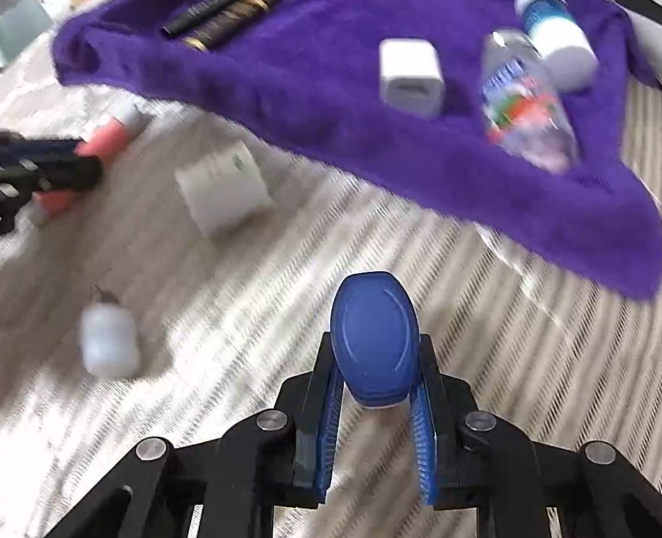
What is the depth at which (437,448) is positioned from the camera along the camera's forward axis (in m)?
0.073

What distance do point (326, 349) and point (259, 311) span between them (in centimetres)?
4.5

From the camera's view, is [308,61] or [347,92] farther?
[308,61]

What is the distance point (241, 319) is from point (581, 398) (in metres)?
0.132

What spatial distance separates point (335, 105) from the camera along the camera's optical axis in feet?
0.469

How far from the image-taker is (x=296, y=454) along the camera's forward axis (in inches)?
2.94

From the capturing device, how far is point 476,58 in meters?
0.194

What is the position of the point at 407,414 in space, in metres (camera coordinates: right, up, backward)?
(0.025, -0.050, -0.127)

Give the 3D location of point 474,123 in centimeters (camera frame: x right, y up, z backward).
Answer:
(6.8, 7.0, -17.1)

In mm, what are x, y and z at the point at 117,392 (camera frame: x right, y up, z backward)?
(-87, -50, -137)

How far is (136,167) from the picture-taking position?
186mm

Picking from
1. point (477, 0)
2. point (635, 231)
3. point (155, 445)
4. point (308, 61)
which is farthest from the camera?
point (477, 0)

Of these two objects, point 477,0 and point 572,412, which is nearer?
point 572,412

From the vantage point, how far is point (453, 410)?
0.086 meters

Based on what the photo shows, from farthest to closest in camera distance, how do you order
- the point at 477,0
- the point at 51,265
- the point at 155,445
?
1. the point at 477,0
2. the point at 51,265
3. the point at 155,445

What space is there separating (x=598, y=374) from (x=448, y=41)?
200 mm

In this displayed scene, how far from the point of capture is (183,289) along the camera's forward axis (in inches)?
6.07

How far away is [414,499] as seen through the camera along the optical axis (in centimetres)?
11.4

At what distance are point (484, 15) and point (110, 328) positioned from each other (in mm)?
282

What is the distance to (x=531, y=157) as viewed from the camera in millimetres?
134

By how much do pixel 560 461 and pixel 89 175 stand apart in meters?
0.227

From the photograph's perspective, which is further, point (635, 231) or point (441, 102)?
point (441, 102)

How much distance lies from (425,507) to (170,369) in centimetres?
10.5
